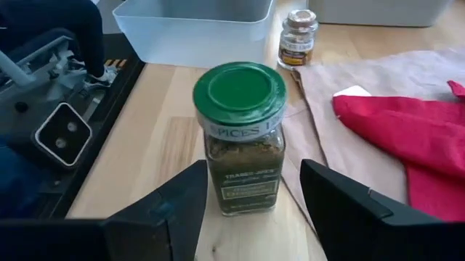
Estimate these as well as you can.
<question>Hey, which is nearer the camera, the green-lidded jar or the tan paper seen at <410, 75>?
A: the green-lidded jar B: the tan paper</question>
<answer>A: the green-lidded jar</answer>
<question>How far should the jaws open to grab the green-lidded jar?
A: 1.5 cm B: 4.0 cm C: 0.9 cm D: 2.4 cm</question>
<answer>B: 4.0 cm</answer>
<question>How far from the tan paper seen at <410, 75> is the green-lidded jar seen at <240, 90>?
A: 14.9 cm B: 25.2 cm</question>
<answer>B: 25.2 cm</answer>
